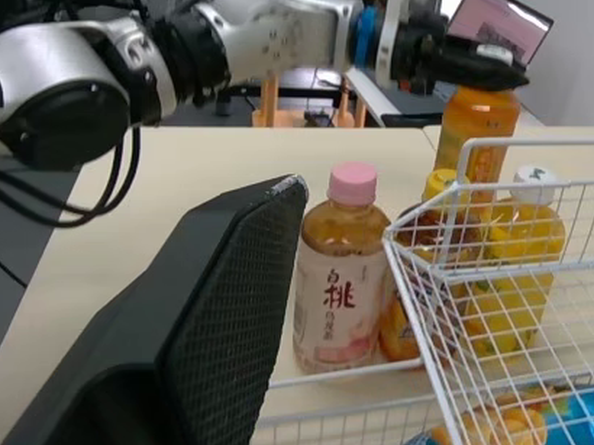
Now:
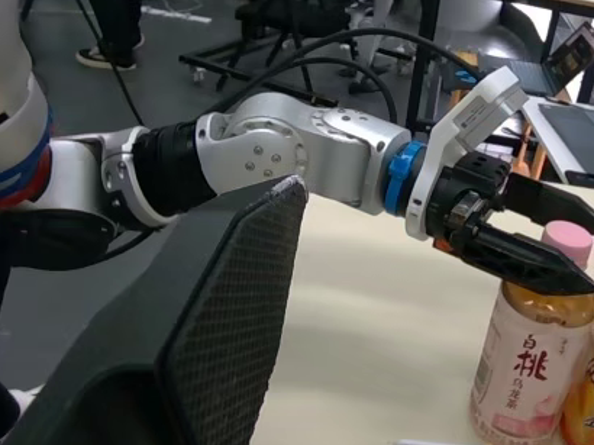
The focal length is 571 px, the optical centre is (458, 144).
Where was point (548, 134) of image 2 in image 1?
[363, 83]
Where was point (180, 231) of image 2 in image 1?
on the gripper
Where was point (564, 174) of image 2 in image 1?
[380, 119]
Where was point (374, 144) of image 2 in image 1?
moved
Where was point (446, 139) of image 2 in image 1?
moved
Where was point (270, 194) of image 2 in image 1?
on the gripper
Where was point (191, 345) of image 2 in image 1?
on the gripper
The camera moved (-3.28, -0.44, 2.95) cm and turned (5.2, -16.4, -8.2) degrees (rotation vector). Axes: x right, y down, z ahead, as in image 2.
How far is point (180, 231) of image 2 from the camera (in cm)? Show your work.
In image 1: it moves with the camera, so can't triangulate
Estimated depth: about 7.3 cm
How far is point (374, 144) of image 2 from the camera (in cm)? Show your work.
In image 1: it moved, so can't triangulate
Estimated depth: about 35.1 cm
